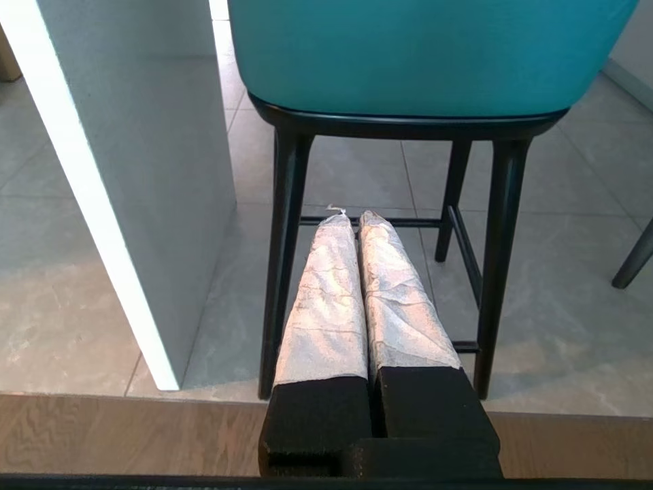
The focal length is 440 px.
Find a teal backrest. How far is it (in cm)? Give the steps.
Pixel: (457, 58)
Opposite edges: (237, 58), (605, 58)
Span in pixels = 605 - 237 = 368 px
Actual span ≈ 35.4 cm
Distance = focal length * actual span / span in pixels = 440 * 35.4 / 368 = 42.3 cm
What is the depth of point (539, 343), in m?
0.905
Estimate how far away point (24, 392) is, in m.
0.804
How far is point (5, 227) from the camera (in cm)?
115.1
